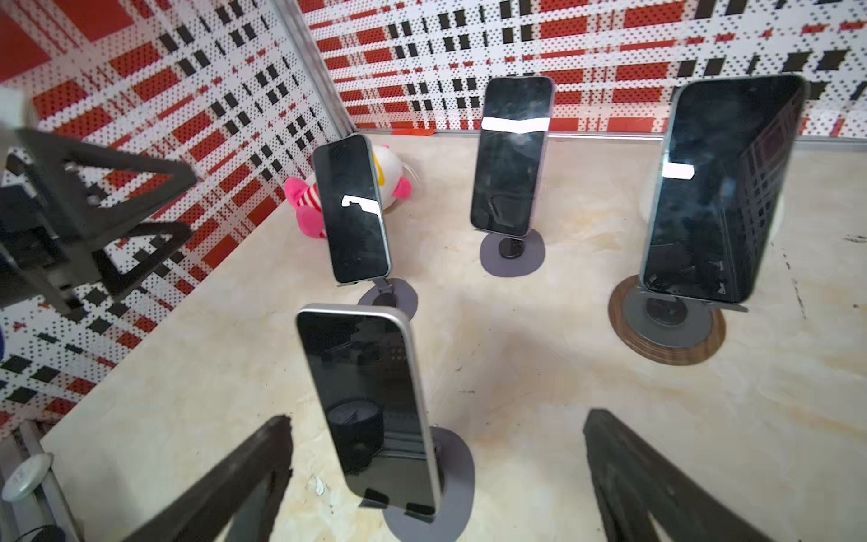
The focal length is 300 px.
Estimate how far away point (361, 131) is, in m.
0.797
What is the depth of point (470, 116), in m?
0.638
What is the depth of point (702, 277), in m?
0.232
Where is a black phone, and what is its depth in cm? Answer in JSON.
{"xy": [344, 166], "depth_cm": 33.3}
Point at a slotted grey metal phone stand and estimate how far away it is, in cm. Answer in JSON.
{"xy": [510, 256], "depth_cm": 38.5}
